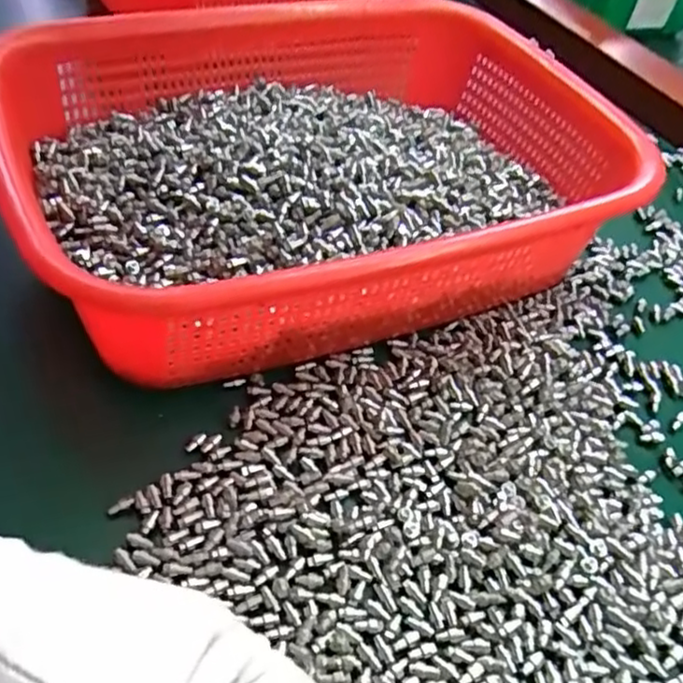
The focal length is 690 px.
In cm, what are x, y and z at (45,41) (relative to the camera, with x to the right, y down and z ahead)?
(-14.3, -14.4, 33.5)

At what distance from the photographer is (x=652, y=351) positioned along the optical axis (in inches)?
13.77

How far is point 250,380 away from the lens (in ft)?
0.960

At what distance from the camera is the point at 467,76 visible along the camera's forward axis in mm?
428

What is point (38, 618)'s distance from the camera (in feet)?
0.516

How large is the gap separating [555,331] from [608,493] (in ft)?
0.297

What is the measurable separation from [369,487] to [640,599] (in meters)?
0.104

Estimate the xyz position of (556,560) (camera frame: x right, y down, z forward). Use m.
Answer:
(0.079, 0.081, 0.255)

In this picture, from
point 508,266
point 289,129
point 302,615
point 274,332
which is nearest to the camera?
point 302,615

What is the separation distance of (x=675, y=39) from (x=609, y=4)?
0.279 ft

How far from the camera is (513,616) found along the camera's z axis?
0.238 metres

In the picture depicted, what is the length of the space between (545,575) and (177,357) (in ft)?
0.519

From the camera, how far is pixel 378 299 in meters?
0.287

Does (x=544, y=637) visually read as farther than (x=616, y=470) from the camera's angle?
No

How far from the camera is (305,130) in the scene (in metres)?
0.356

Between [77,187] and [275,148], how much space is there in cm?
9.4

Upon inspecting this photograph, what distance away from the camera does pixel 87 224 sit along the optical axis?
30.4 centimetres

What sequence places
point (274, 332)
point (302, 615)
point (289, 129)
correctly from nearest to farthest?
point (302, 615), point (274, 332), point (289, 129)

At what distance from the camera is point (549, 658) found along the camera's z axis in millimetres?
232

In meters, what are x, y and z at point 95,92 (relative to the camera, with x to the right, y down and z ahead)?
(-0.126, -0.127, 0.356)

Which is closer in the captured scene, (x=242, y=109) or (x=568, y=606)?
(x=568, y=606)

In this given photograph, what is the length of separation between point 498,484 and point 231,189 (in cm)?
17.2
